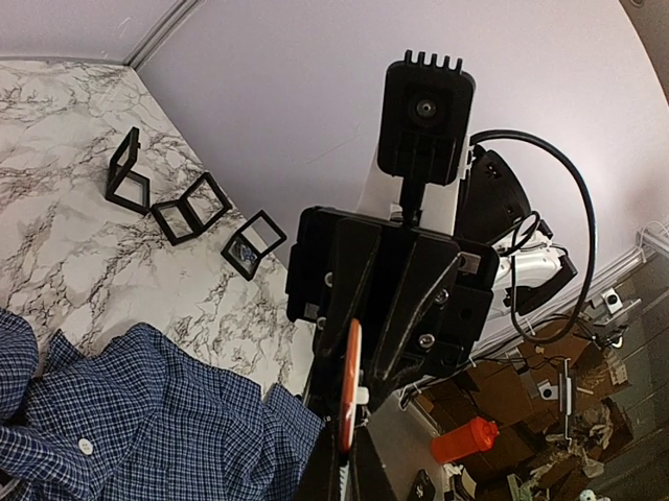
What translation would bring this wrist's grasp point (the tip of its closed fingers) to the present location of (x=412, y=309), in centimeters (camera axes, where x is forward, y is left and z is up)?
(2.3, -2.3, 3.6)

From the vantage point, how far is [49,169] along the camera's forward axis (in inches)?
12.74

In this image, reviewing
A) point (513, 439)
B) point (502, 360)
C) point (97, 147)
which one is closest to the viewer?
point (97, 147)

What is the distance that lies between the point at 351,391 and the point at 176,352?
0.353 m

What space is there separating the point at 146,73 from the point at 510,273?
80.5cm

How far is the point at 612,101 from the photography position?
532 mm

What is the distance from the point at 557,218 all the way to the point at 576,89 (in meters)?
0.272

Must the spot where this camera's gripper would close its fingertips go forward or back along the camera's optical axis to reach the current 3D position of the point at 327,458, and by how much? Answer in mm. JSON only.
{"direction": "back", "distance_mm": 20}

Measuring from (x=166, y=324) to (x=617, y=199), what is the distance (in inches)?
34.16

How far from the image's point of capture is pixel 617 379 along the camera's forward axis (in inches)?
85.57

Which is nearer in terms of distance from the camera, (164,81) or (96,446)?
(96,446)

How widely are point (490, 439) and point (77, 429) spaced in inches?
33.22

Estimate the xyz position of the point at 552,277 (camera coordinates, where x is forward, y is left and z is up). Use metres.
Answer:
(0.404, -0.275, -0.026)

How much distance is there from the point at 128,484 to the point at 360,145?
0.631 m

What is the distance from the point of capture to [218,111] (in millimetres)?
654

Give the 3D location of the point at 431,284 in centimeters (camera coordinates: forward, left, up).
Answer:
(12.5, -3.2, -1.0)

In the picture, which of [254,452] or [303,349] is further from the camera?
[303,349]

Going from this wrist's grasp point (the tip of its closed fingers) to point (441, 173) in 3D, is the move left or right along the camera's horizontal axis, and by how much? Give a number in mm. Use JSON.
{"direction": "right", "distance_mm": 41}

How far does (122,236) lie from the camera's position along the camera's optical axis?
392mm

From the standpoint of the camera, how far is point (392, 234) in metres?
0.154

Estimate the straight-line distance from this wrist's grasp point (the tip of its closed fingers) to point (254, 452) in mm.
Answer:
315

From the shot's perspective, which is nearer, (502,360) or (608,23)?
(608,23)

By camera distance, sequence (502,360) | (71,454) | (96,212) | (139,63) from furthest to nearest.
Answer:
(502,360) > (139,63) > (96,212) > (71,454)

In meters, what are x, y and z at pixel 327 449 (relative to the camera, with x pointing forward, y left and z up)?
(0.077, 0.003, -0.047)

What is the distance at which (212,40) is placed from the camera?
0.600 m

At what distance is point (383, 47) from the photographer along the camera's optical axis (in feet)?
1.882

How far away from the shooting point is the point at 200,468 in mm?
299
